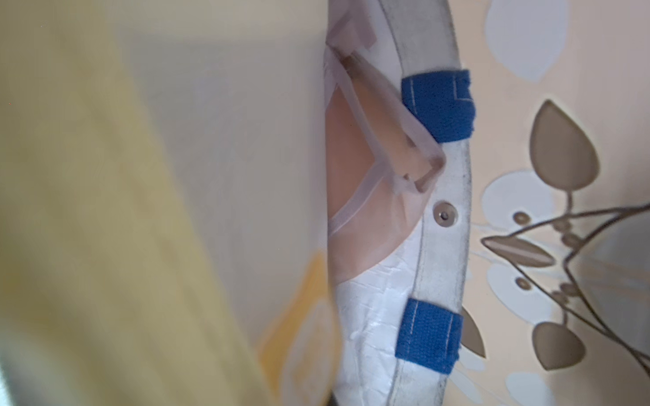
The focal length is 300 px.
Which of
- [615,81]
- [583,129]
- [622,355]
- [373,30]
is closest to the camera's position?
[373,30]

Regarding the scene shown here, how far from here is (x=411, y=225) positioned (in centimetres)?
18.6

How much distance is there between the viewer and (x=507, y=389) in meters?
0.49

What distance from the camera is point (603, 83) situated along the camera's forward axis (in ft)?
0.88

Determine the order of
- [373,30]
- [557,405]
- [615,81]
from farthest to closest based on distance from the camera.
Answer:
[557,405] > [615,81] > [373,30]

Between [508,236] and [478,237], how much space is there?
3.7cm

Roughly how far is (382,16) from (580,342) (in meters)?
0.41

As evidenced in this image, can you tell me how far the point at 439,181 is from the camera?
193 millimetres

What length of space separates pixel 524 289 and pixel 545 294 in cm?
2.0

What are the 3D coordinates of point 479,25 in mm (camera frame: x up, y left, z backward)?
(162, -147, -310)

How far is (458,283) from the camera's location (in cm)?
20.3

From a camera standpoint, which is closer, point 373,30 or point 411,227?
point 373,30

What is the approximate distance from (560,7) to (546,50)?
30 millimetres

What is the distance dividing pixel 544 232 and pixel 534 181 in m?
0.06

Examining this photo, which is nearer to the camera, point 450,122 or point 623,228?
point 450,122

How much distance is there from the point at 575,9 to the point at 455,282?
0.23 metres

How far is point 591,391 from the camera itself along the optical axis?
15.55 inches

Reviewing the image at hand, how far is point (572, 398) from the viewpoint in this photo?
419 millimetres

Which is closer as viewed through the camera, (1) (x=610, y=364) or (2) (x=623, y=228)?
(2) (x=623, y=228)

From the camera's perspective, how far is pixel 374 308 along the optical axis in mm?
226

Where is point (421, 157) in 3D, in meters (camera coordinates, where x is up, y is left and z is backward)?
(0.024, -0.053, -0.177)

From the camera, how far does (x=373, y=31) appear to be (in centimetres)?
15.9

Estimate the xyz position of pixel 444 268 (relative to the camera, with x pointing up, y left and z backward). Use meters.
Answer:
(-0.040, -0.076, -0.206)
